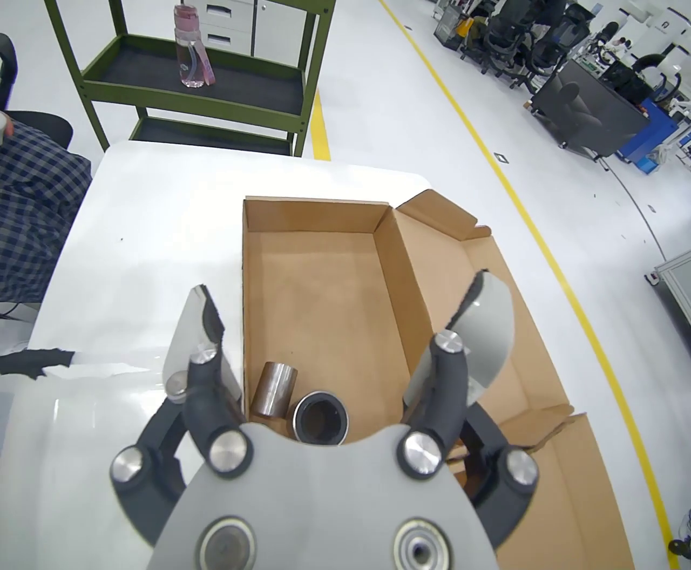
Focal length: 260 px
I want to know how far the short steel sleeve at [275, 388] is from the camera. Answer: Close to 10.2 in.
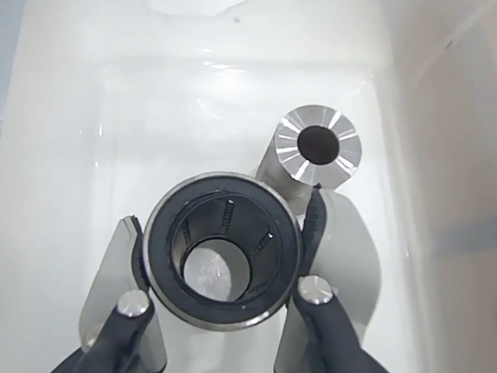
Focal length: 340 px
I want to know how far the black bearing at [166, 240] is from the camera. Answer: Close to 4.2 in.
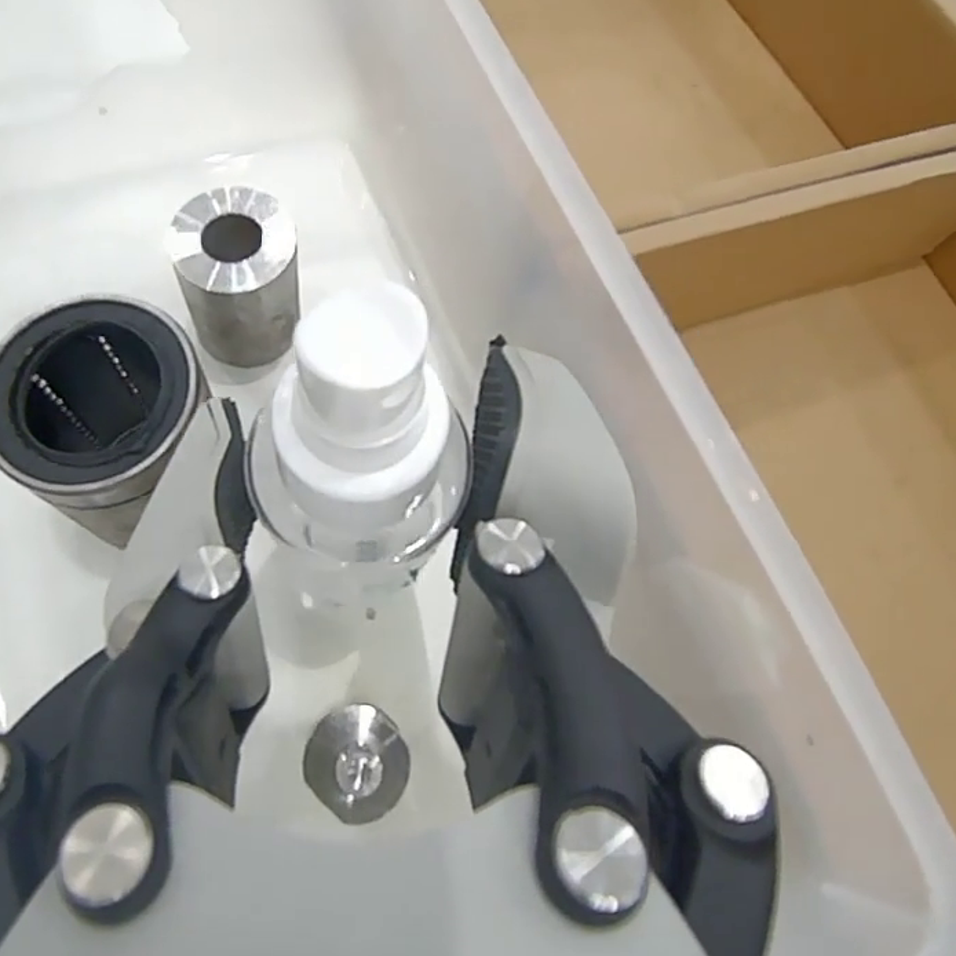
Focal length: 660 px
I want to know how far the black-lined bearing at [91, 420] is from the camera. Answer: Close to 7.6 in.
